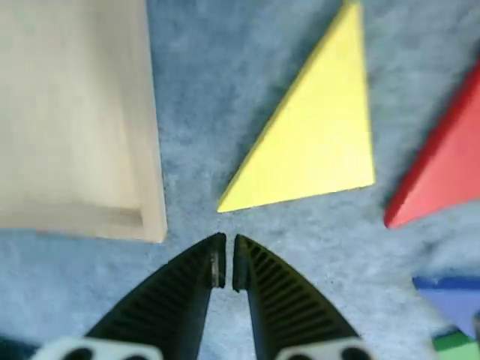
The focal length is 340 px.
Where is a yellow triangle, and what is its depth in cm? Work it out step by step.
Position in the image: (312, 150)
Edges: (281, 103), (372, 160)
Size in pixels = √((372 − 281)² + (160 − 103)²) = 107 px
Actual size ≈ 4.3 cm
Depth = focal length × actual size / size in pixels = 340 × 4.3 / 107 = 13.7 cm
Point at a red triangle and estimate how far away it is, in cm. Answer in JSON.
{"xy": [442, 179], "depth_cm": 13.5}
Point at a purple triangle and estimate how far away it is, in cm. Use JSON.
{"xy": [455, 295], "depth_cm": 17.5}
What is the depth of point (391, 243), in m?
0.169
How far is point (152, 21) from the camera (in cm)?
11.5
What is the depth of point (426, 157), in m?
0.133
